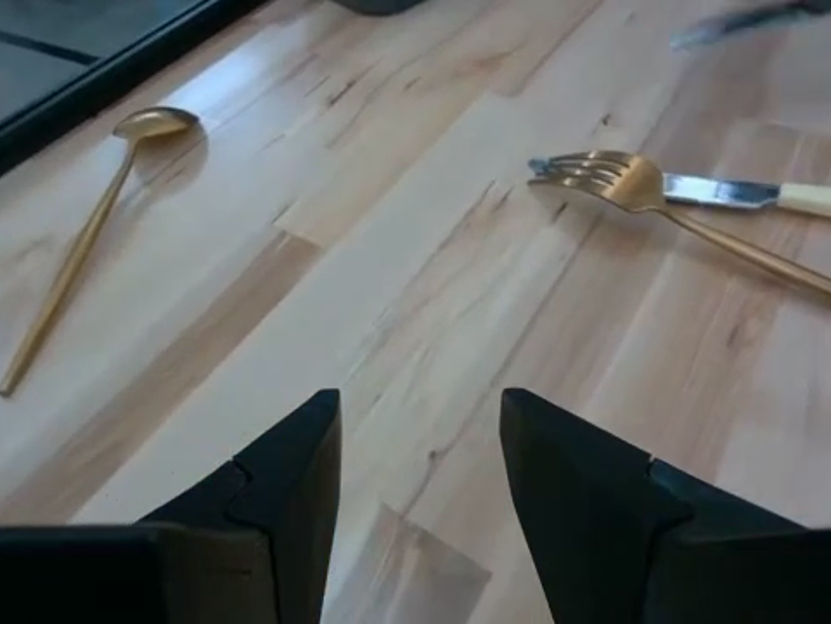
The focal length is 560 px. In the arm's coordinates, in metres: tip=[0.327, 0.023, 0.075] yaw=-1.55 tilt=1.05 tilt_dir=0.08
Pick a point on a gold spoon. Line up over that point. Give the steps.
Gold spoon: at (85, 241)
Going straight down, the gripper lands at: (432, 553)
Gap right in the image: about -0.169 m
Gap up in the image: about 0.160 m
Image right, in the arm's axes = (cos(yaw), sin(yaw)) = (cos(-1.55), sin(-1.55)) = (0.021, -1.000)
Image up, in the arm's axes = (-sin(yaw), cos(yaw)) = (1.000, 0.021)
Move = gap right * image right + gap up * image up = -0.169 * (0.021, -1.000) + 0.160 * (1.000, 0.021) = (0.156, 0.172) m
Goal = tip + move = (0.327, 0.023) + (0.156, 0.172) = (0.483, 0.195) m
Distance to move = sqrt(0.156^2 + 0.172^2) = 0.232 m
Lined up before the move (within 0.02 m)? 0.232 >= 0.02, so no
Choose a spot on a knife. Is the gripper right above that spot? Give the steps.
Knife: at (726, 193)
Going straight down, the gripper lands at: (432, 553)
Gap right in the image: about 0.140 m
Gap up in the image: about 0.145 m
Image right, in the arm's axes = (cos(yaw), sin(yaw)) = (cos(-1.55), sin(-1.55)) = (0.021, -1.000)
Image up, in the arm's axes = (-sin(yaw), cos(yaw)) = (1.000, 0.021)
Move = gap right * image right + gap up * image up = 0.140 * (0.021, -1.000) + 0.145 * (1.000, 0.021) = (0.148, -0.137) m
Goal = tip + move = (0.327, 0.023) + (0.148, -0.137) = (0.475, -0.114) m
Distance to move = sqrt(0.148^2 + (-0.137)^2) = 0.202 m
Lined up (within 0.02 m)? 0.202 >= 0.02, so no
